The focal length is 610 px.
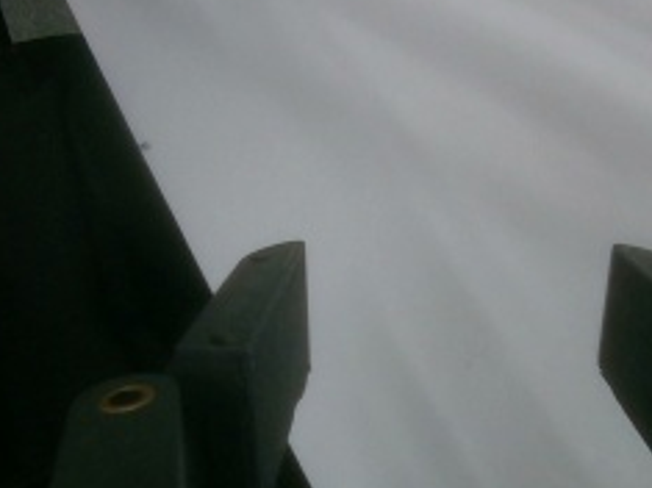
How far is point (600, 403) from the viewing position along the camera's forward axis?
6.37 inches

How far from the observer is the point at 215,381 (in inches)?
2.83

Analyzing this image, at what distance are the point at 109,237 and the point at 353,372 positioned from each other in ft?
0.518

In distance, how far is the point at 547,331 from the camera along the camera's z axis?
6.75 inches

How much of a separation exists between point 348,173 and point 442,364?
0.070m

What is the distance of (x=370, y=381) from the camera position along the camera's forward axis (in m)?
0.172

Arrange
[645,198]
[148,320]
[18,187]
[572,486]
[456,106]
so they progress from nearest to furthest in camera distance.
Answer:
[572,486]
[645,198]
[456,106]
[148,320]
[18,187]

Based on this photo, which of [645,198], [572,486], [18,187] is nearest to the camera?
[572,486]

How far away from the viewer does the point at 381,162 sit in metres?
0.200

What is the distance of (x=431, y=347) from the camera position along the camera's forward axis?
6.82 inches

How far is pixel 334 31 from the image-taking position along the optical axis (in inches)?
8.85

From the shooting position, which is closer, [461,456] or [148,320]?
[461,456]

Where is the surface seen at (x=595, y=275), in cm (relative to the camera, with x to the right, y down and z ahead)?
(8.3, 1.0, 17.7)

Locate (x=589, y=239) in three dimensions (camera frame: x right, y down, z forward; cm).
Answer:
(8.3, -0.1, 18.2)

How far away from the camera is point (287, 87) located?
0.217 metres

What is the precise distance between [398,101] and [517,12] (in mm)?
61

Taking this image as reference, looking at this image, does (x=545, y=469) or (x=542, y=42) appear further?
(x=542, y=42)

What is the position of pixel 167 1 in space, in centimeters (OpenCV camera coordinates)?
(-5.9, -9.2, 23.8)

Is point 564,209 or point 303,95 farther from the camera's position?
point 303,95

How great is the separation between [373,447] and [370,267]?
5.3cm

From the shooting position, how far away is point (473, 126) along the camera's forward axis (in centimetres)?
20.2
